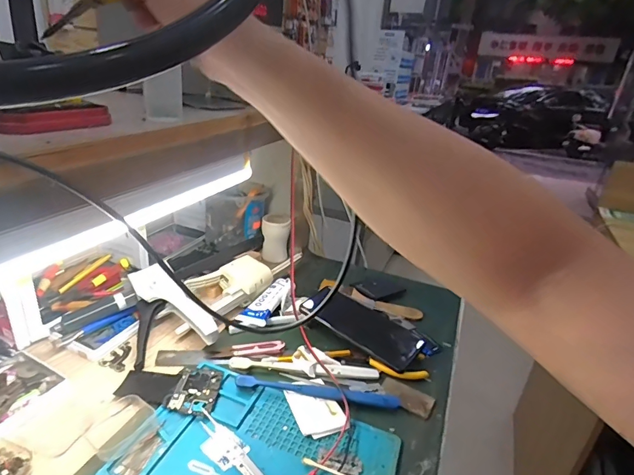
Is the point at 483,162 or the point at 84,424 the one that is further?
the point at 84,424

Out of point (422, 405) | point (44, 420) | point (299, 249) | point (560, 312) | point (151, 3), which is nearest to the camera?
point (560, 312)

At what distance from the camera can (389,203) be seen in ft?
0.867

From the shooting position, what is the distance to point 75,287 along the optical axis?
577 mm

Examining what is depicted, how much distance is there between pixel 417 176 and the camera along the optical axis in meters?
0.259

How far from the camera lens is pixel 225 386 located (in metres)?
0.466

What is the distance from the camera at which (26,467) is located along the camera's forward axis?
35.3cm

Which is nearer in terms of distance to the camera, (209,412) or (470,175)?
(470,175)

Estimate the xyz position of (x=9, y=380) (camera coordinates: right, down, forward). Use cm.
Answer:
(-35.7, 16.5, 43.7)

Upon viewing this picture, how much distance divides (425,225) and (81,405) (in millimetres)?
406

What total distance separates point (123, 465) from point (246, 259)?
0.345 m

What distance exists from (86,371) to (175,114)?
1.057 ft

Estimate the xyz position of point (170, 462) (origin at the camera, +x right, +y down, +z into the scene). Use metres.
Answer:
(-0.140, 0.215, 0.375)

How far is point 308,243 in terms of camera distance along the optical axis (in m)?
0.802

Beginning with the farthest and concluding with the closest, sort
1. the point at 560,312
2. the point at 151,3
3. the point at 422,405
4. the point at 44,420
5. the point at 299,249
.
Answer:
the point at 299,249, the point at 422,405, the point at 44,420, the point at 151,3, the point at 560,312

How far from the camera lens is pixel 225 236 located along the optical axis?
743mm

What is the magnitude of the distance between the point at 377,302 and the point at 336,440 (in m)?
0.272

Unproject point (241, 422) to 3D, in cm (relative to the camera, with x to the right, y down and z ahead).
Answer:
(-8.1, 19.7, 42.6)

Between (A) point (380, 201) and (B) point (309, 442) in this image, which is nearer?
(A) point (380, 201)

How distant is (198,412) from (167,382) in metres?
0.063

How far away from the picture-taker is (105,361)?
48.5cm

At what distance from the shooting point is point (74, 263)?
62.3 centimetres

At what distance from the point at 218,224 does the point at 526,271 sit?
57.7cm
